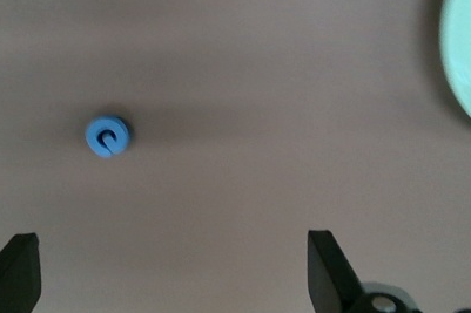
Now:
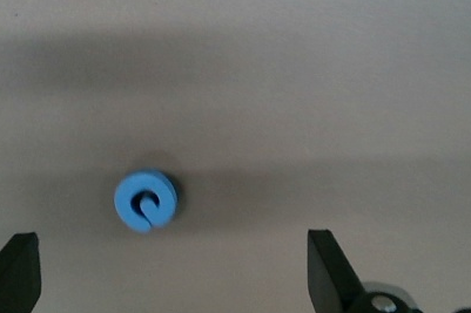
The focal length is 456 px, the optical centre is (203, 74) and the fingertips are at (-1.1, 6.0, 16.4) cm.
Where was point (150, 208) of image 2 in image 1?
[111, 141]
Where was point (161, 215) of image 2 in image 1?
[118, 146]
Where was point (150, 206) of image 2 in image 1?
[110, 140]
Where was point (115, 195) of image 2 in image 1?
[86, 132]
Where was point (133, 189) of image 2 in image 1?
[98, 128]
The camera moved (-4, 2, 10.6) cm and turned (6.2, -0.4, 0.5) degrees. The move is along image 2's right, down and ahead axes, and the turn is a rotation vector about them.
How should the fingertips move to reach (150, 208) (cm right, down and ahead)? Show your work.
Match in image 1: (111, 141)
Lens distortion: small
With the camera's turn undone = (111, 141) rotated by (-6.2, 0.4, -0.5) degrees = (113, 193)
Parallax in x = 113 − 150 = -37 px
Pixels from centre = 113 − 203 = -90 px
Depth = (focal length × move right − pixels from centre × move ahead) ÷ parallax = (456 × (-4) − (-90) × 10.6) ÷ (-37) = (-1824 − (-954)) ÷ (-37) = -870 ÷ (-37) = 23.5 cm
Right of the camera = (x − centre x) × depth ÷ focal length = (150 − 203) × 23.5 ÷ 456 = -2.7 cm
Down from the camera = (y − centre y) × depth ÷ focal length = (208 − 74) × 23.5 ÷ 456 = 6.9 cm
Offset = (right, down, depth) − fingertips = (-2.7, 6.9, 23.5) − (-1.1, 6.0, 16.4) = (-1.6, 0.9, 7.1) cm
If I closed now, would that point be between the fingertips? no
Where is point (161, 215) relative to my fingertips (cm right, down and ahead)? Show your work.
Match in image 1: (118, 146)
Lens distortion: small
With the camera's turn undone = (118, 146) rotated by (-6.2, 0.4, -0.5) degrees = (120, 198)
Parallax in x = 120 − 161 = -41 px
Pixels from centre = 120 − 203 = -83 px
Depth = (focal length × move right − pixels from centre × move ahead) ÷ parallax = (456 × (-4) − (-83) × 10.6) ÷ (-41) = (-1824 − (-879.8)) ÷ (-41) = -944.2 ÷ (-41) = 23.0 cm
Right of the camera = (x − centre x) × depth ÷ focal length = (161 − 203) × 23.0 ÷ 456 = -2.1 cm
Down from the camera = (y − centre y) × depth ÷ focal length = (215 − 74) × 23.0 ÷ 456 = 7.1 cm
Offset = (right, down, depth) − fingertips = (-2.1, 7.1, 23.0) − (-1.1, 6.0, 16.4) = (-1.0, 1.1, 6.6) cm
If I closed now, would that point be between the fingertips? no
